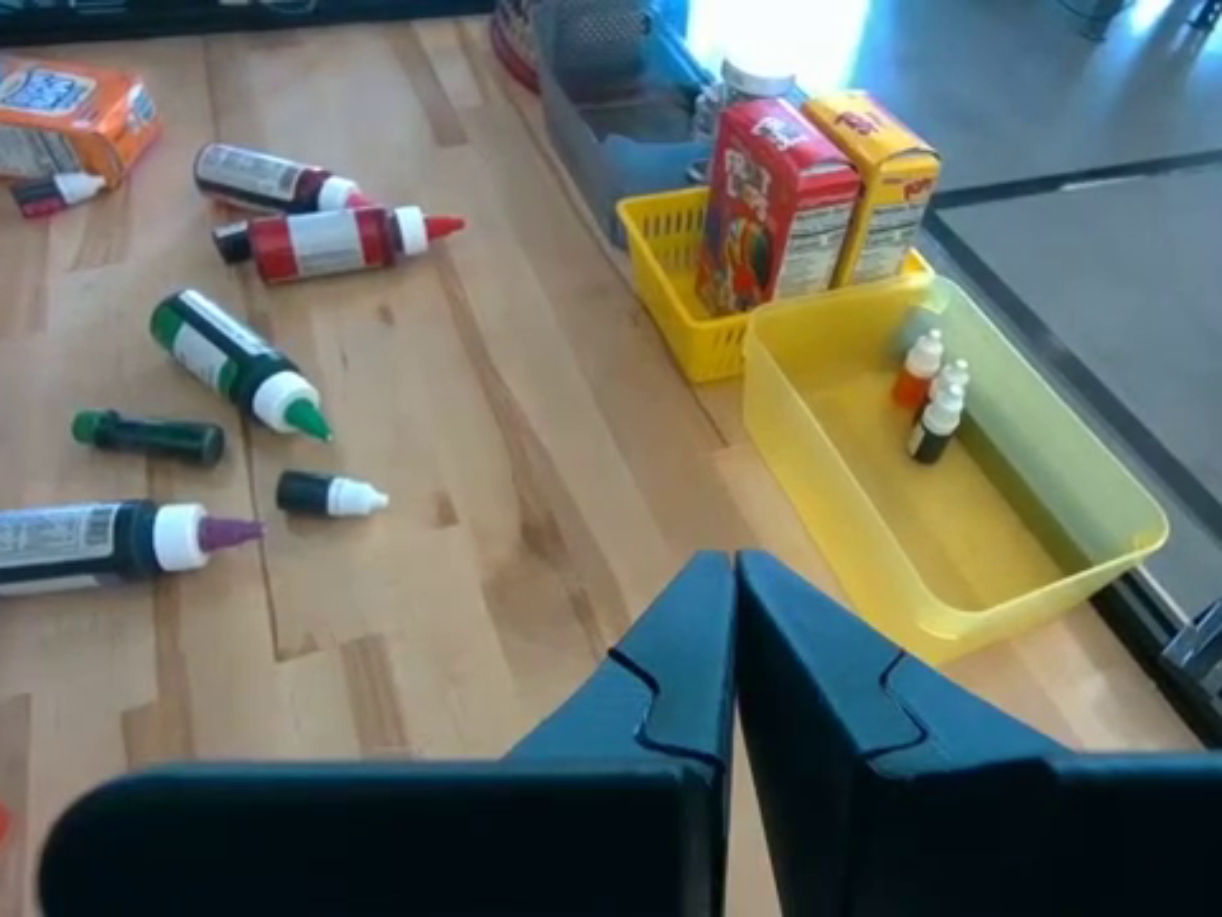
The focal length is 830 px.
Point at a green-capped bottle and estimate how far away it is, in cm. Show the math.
Location: (202, 334)
Edge pixels: (227, 396), (266, 342)
Size in the image = √((266 − 227)² + (396 − 342)²) = 67 px
Real size ≈ 3.1 cm
Depth = focal length × real size ÷ size in the image = 830 × 3.1 ÷ 67 = 38.4 cm
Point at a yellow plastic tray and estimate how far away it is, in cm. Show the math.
Location: (971, 543)
Edge pixels: (812, 533), (1034, 375)
Size in the image = √((1034 − 812)² + (533 − 375)²) = 272 px
Real size ≈ 13.6 cm
Depth = focal length × real size ÷ size in the image = 830 × 13.6 ÷ 272 = 41.5 cm
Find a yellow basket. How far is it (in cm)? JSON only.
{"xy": [660, 217], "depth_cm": 48.1}
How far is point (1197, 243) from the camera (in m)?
2.14
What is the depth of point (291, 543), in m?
0.37
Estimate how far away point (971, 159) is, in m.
2.30
